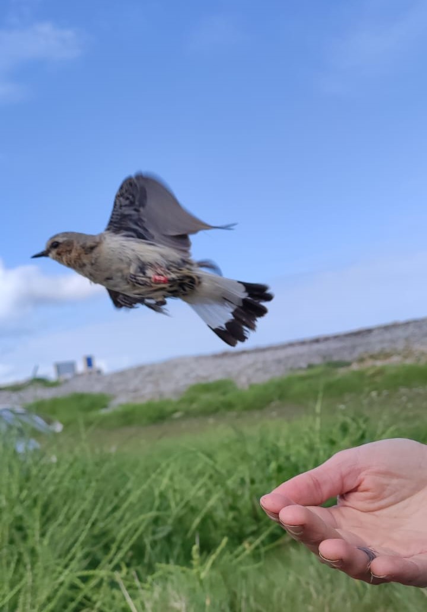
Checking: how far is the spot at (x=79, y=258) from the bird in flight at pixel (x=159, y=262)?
5 cm.
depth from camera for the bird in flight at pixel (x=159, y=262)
60 cm.
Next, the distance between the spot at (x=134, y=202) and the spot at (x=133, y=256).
5 cm.
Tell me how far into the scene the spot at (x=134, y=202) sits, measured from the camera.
64 cm.
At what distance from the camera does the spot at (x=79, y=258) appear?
60 cm.
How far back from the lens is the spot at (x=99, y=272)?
60 cm.
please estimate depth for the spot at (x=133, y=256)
60 cm.
